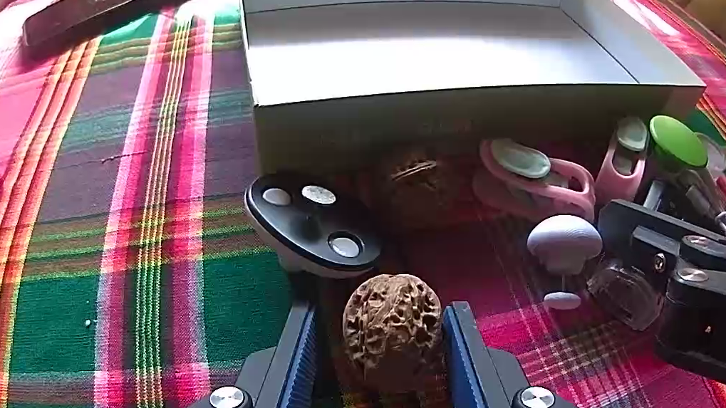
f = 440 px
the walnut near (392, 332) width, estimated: 2.5 centimetres
